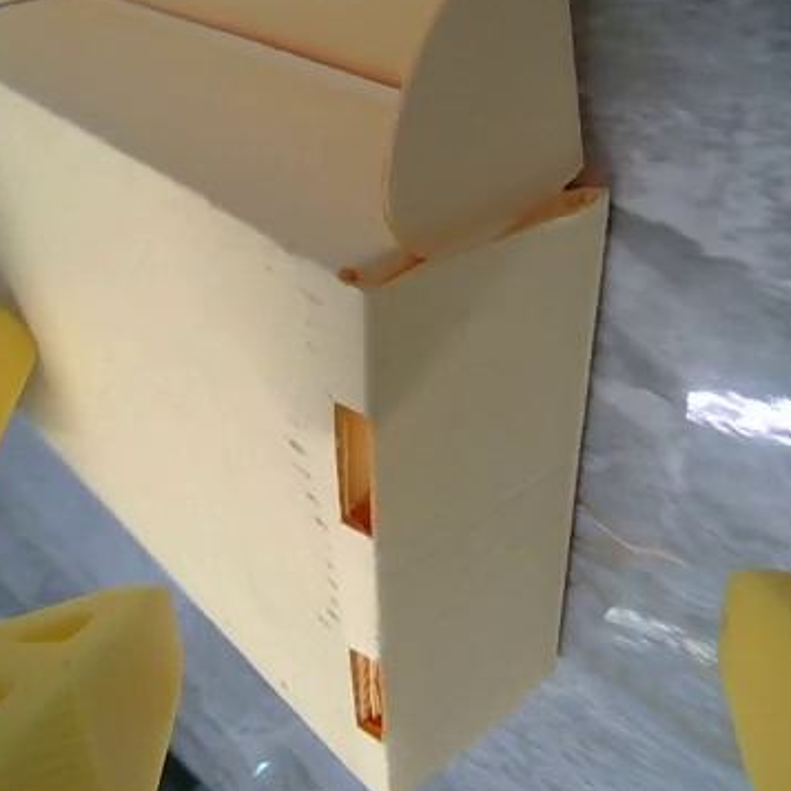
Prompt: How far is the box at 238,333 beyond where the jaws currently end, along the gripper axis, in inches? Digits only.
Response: 1.3

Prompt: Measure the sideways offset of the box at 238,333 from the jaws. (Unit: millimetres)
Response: left by 28

